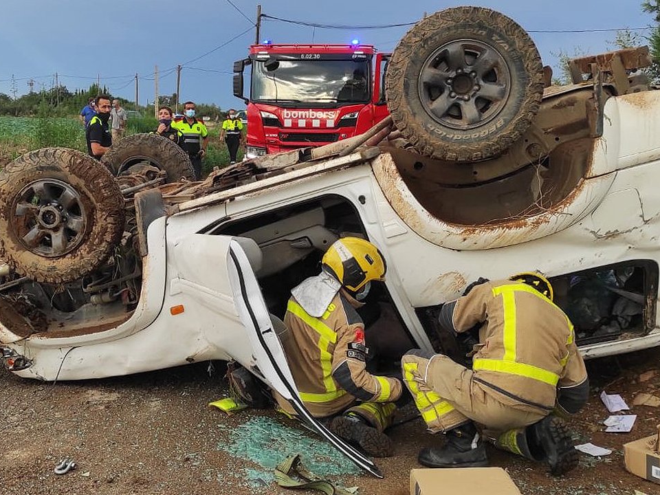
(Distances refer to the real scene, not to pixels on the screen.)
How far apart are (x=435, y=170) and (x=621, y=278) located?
1123 millimetres

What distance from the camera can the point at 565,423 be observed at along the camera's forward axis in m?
2.82

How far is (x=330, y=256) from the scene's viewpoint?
3.00 metres

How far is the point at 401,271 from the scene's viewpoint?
3084mm

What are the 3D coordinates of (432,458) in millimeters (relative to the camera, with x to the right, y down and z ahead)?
(442, 914, 2774)

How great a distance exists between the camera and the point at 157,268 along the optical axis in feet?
10.8

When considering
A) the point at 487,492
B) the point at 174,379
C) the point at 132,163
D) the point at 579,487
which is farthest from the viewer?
the point at 132,163

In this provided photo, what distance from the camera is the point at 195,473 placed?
2630mm

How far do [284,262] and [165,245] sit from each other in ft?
2.02

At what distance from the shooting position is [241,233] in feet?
11.4

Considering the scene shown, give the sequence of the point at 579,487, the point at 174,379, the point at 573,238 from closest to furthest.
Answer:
the point at 579,487
the point at 573,238
the point at 174,379

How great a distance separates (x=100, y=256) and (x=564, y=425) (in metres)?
2.42

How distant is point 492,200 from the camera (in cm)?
362

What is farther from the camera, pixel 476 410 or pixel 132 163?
pixel 132 163

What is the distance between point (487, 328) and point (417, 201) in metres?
0.70

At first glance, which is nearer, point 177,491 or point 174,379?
point 177,491

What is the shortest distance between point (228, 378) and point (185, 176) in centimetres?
209

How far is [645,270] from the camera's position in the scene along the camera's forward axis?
308cm

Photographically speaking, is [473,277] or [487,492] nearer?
[487,492]

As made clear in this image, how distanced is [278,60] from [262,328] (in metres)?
7.60

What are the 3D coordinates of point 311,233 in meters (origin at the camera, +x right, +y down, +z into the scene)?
(-0.10, -0.07, 3.40)

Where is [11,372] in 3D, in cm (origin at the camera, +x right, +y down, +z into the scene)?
(-184, 72, 374)

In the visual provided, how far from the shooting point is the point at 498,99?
3000 mm
